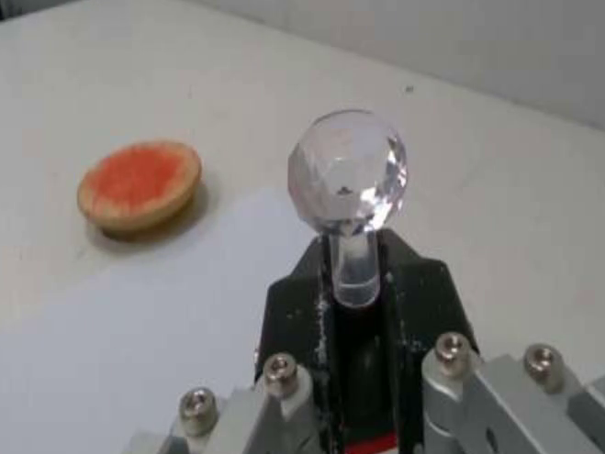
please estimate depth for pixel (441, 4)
Depth: 34.2 centimetres.
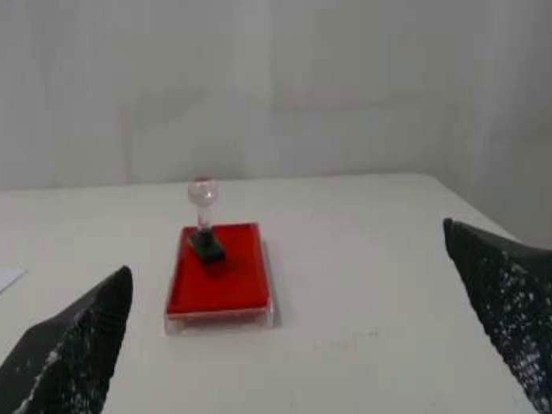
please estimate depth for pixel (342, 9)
Depth: 56.7 centimetres.
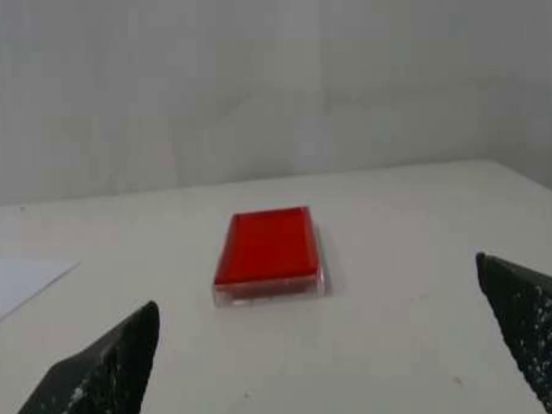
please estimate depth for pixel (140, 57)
Depth: 58.6 centimetres.
